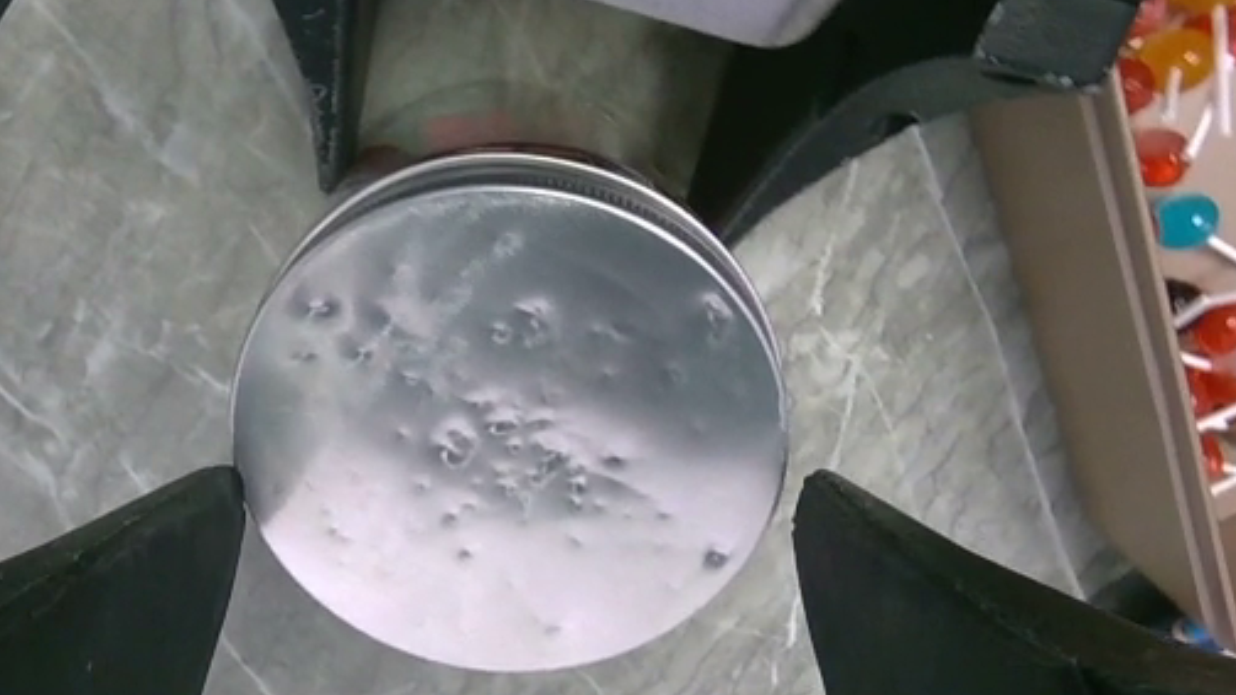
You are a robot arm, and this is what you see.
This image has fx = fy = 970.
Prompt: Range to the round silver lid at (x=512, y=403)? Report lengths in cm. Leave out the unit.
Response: 13.9

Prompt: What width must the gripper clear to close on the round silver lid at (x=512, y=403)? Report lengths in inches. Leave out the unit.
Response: 3.2

